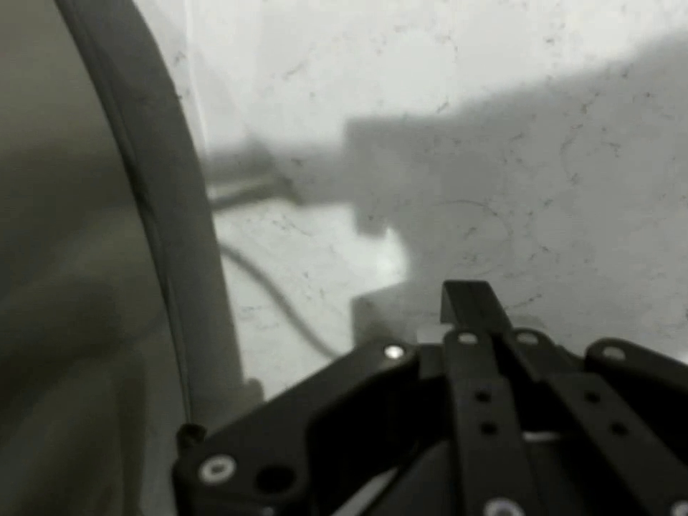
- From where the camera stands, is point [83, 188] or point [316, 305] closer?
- Point [83, 188].
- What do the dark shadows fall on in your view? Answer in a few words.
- On the pale, speckled surface
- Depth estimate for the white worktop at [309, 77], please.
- 7.0 inches.
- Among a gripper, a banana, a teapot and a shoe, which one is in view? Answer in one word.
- Gripper
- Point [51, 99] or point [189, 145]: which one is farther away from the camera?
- Point [189, 145].
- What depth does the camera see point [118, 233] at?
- 6.4 inches.
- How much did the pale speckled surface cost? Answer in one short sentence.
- I can't tell its price from a photo.
